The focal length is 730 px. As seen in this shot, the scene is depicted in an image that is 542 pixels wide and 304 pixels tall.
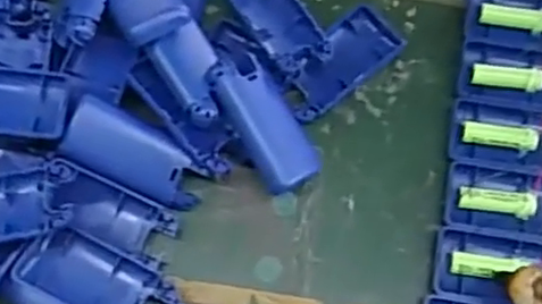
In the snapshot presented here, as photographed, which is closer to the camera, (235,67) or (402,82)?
(235,67)

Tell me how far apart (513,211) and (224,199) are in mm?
186

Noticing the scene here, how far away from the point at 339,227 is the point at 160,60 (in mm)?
157

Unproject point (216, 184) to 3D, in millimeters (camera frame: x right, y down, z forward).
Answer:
(-36, 21, 483)

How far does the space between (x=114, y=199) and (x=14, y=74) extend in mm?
102

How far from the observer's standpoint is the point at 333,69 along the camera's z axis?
0.50 metres

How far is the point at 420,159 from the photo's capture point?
492 mm

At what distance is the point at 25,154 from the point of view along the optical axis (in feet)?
1.60

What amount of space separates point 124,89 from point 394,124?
185 mm

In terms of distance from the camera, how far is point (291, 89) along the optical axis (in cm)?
50.2

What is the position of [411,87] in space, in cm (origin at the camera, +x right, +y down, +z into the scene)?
(9.9, -4.5, 51.2)

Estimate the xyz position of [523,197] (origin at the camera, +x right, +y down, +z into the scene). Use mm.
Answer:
(162, 30, 465)

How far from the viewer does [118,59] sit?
48.5cm

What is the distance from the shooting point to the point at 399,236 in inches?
18.63

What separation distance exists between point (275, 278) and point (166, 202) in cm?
8.6

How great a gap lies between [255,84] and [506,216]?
184 millimetres

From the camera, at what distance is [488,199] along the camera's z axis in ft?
1.53

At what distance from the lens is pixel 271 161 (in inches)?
17.95

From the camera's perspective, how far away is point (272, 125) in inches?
18.43
